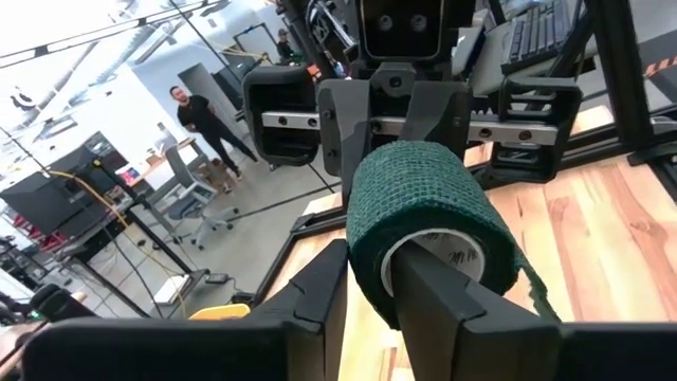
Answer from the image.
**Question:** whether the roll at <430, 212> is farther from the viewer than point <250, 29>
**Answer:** no

